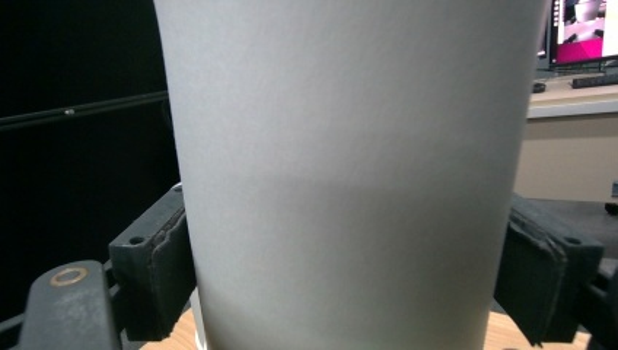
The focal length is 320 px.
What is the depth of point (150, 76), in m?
1.347
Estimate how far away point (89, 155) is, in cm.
119.0
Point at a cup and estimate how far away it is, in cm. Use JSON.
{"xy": [350, 175], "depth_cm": 5.1}
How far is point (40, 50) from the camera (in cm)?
102.7
